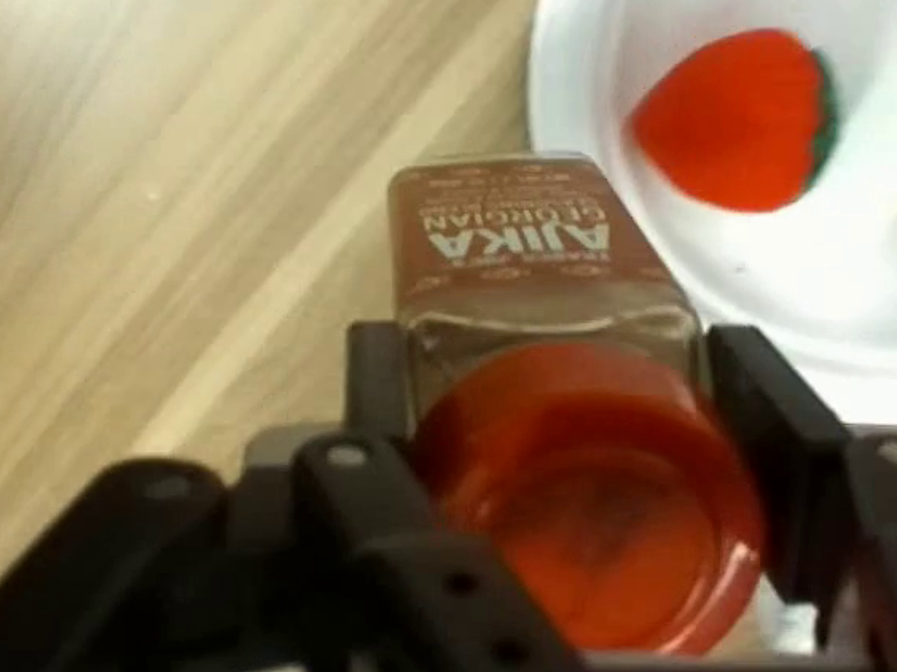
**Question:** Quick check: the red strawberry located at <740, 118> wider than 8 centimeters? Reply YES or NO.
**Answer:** NO

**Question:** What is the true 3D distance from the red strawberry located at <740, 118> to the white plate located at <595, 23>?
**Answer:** About 5 centimeters, straight-line.

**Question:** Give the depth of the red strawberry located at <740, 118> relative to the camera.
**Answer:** The red strawberry located at <740, 118> sits about 30 centimeters away.

